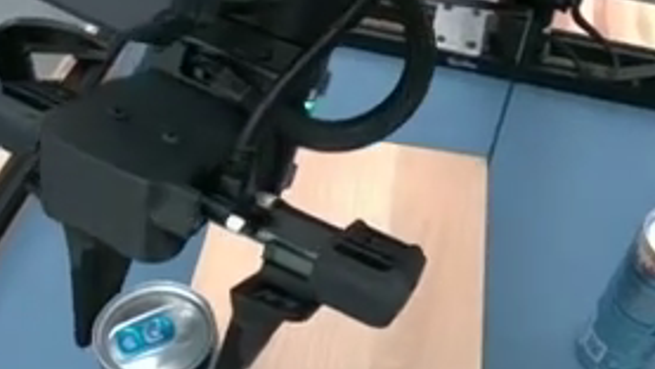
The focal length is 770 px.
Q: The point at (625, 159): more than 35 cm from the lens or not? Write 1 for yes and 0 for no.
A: 1
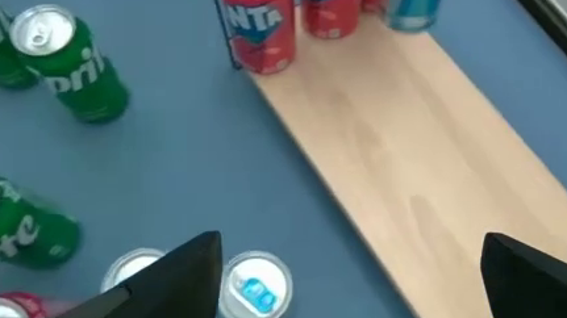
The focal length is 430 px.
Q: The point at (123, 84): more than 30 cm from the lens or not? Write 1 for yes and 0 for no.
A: 1
